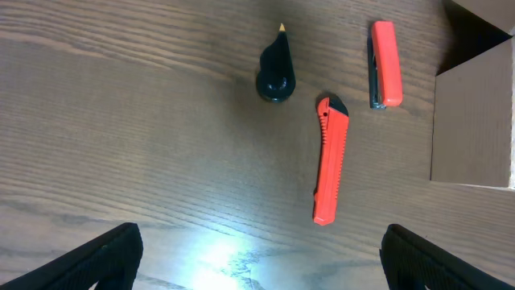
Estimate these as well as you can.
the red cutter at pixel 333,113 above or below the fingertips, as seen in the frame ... Above
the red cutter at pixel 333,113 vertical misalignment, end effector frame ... Down by 30 mm
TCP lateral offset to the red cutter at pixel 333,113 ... Right by 87 mm
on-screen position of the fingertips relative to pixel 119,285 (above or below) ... Above
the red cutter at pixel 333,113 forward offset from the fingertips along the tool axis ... 221 mm
